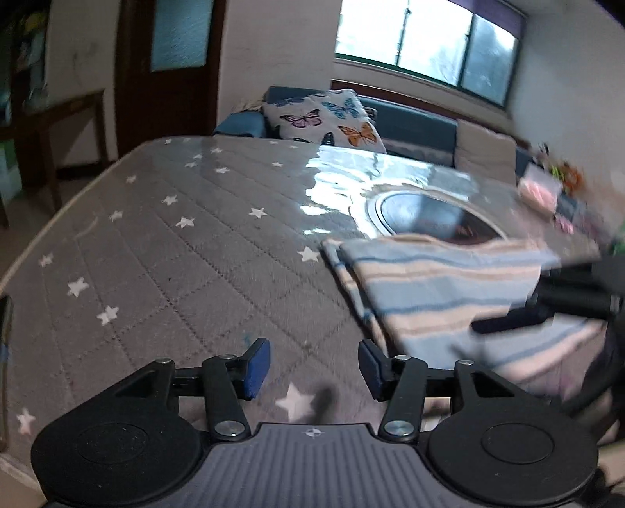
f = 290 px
Q1. Can you tell how far the star-patterned tabletop located at (164, 250) is from the camera, in millimeters? Answer in a sentence. It may not be in the frame, in which case answer "missing".
A1. By my estimate, the star-patterned tabletop located at (164, 250) is 267 millimetres from the camera.

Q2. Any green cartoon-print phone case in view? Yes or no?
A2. no

Q3. folded striped cloth visible? Yes or no?
A3. yes

